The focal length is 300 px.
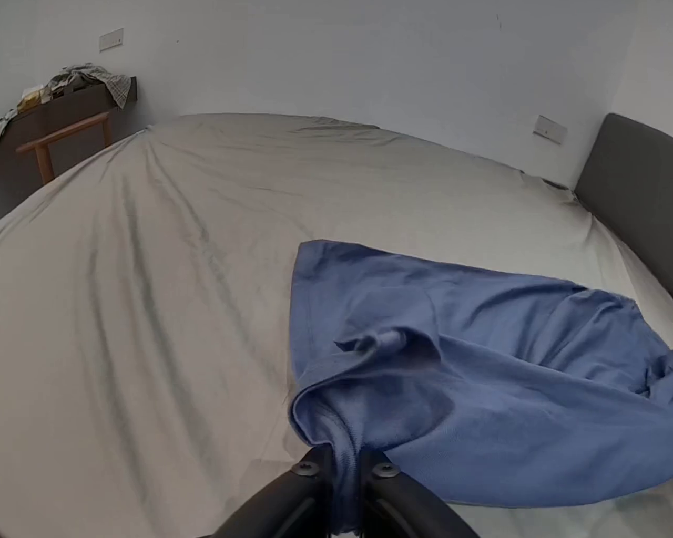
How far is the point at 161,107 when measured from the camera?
1.244 meters

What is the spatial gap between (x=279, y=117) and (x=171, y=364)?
3.985 feet

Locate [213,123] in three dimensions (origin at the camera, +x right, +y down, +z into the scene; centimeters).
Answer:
(-48.9, -59.9, 107.2)

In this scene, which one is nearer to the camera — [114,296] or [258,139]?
[114,296]

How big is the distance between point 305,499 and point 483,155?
4.902 feet

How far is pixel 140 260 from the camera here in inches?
14.00

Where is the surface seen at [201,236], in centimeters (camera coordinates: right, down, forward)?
(-19.8, -5.3, 41.4)

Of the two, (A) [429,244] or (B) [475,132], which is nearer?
(A) [429,244]

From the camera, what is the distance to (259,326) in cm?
29.6

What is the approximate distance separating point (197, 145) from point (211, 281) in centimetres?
66.7

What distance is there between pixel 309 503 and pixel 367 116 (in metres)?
1.390

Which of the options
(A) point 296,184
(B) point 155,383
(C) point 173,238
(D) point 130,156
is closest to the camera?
(B) point 155,383

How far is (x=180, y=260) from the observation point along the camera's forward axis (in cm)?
36.6

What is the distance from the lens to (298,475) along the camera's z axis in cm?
7.6

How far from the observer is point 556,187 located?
118.5 centimetres

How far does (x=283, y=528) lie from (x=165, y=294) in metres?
0.323

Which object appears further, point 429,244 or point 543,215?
point 543,215

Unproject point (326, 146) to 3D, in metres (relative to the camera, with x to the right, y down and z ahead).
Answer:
(-0.031, -0.372, 0.869)

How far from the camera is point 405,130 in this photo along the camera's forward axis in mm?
1244

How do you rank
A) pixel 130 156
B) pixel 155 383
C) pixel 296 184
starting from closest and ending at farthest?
pixel 155 383, pixel 296 184, pixel 130 156

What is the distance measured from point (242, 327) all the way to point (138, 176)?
55.6 cm

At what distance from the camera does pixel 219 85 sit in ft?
3.892

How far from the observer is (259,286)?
1.124ft
